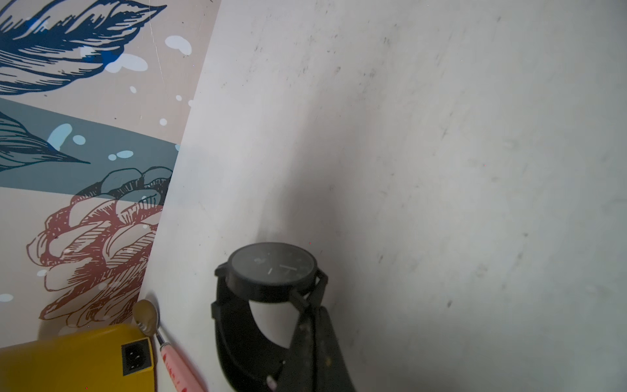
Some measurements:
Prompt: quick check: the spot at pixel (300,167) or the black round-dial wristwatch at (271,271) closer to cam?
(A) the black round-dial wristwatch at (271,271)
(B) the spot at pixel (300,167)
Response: (A)

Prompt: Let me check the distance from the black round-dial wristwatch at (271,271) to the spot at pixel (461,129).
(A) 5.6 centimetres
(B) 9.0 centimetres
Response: (B)

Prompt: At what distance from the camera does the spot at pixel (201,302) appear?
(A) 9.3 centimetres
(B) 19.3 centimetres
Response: (B)

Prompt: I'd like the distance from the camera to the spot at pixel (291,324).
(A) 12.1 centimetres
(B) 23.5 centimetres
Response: (A)

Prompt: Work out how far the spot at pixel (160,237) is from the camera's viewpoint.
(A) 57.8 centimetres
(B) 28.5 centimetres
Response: (B)

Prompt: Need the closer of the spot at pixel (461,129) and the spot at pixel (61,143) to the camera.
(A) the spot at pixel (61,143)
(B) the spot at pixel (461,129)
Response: (B)

